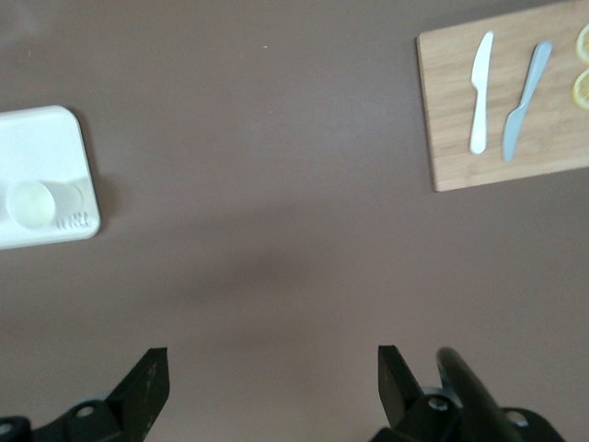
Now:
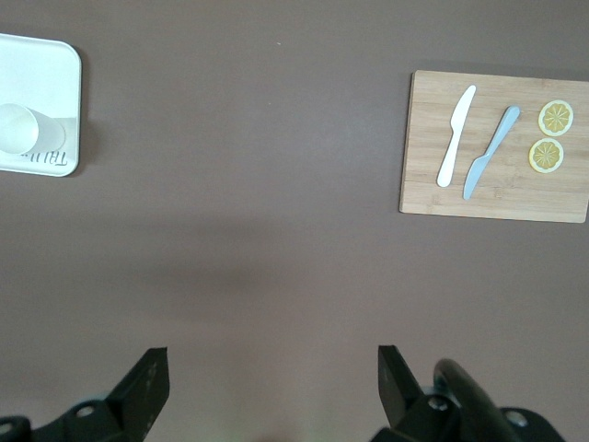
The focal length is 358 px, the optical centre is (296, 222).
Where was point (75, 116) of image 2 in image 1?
[86, 174]
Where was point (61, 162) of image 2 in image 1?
[85, 222]
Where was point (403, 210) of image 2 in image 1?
[439, 189]
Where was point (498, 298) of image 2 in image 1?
[568, 259]
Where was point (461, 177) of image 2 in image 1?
[497, 137]
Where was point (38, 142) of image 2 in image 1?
[57, 210]
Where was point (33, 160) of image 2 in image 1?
[60, 228]
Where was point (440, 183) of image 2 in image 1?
[474, 150]
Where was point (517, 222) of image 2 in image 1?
[574, 171]
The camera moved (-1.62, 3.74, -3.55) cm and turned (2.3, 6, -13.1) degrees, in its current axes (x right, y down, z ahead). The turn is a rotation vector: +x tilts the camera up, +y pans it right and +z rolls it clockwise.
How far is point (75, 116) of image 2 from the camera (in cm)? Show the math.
Same point in image 1: (86, 174)
Lens distortion: small
Corrected for the turn = (86, 174) rotated by (-2.3, -6, 13.1) degrees = (51, 132)
Parallax in x = 51 − 75 = -24 px
Pixels from centre = 51 − 296 = -245 px
Depth = (focal length × move right − pixels from centre × move ahead) ÷ parallax = (358 × (-1.62) − (-245) × (-3.55)) ÷ (-24) = (-579.96 − 869.75) ÷ (-24) = -1449.71 ÷ (-24) = 60.4 cm
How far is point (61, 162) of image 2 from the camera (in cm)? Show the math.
Same point in image 1: (85, 222)
Lens distortion: small
Corrected for the turn = (85, 222) rotated by (-2.3, -6, 13.1) degrees = (36, 181)
Parallax in x = 36 − 61 = -25 px
Pixels from centre = 36 − 296 = -260 px
Depth = (focal length × move right − pixels from centre × move ahead) ÷ parallax = (358 × (-1.62) − (-260) × (-3.55)) ÷ (-25) = (-579.96 − 923) ÷ (-25) = -1502.96 ÷ (-25) = 60.1 cm
